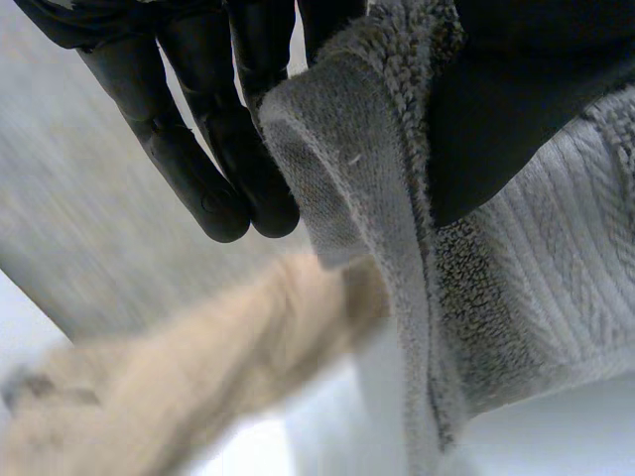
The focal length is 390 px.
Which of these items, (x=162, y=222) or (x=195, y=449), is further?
(x=162, y=222)

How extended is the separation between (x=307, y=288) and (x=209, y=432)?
0.454 ft

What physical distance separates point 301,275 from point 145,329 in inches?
12.72

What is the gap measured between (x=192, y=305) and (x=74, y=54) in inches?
13.72

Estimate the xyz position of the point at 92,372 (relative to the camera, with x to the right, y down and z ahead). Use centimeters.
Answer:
(-23.1, 13.4, 39.5)

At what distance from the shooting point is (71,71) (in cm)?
45.5

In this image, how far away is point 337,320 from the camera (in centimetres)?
33.5

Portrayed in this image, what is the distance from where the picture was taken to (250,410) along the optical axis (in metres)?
0.310

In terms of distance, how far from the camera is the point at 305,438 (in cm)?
28.4

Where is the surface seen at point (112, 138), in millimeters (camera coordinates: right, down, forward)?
(-257, -129, 484)

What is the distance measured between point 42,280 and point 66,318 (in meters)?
0.062

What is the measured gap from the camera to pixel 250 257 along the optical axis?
1.869ft

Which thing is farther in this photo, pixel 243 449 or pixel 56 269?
pixel 56 269

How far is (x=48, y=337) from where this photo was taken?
0.488 m

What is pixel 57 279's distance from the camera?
0.514 m

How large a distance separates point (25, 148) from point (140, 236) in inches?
6.52

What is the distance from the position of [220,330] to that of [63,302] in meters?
0.340

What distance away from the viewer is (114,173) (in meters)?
0.495

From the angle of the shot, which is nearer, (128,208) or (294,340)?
(294,340)

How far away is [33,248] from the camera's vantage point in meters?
0.497

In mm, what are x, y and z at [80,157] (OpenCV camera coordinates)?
(-296, -105, 481)
